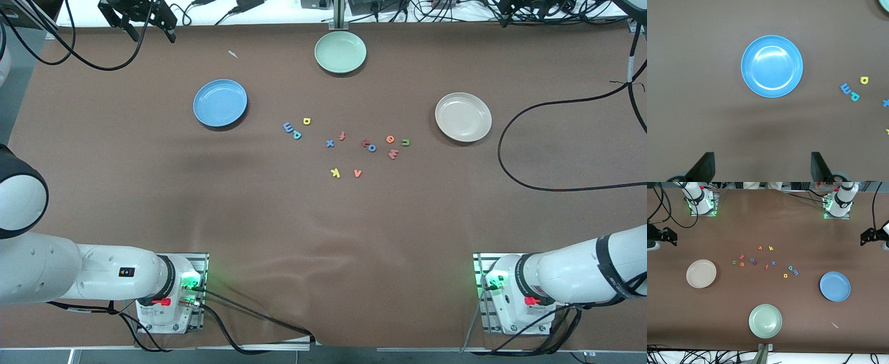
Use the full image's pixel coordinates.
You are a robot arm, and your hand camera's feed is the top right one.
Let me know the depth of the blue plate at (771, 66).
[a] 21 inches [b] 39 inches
a

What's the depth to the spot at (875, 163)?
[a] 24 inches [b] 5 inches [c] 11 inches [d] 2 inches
a

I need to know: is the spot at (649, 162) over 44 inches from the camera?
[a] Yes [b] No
b

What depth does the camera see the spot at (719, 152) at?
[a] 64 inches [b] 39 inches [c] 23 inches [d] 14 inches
c

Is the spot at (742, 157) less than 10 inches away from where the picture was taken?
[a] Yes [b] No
b

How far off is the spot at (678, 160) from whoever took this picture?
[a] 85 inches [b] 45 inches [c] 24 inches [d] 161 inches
c

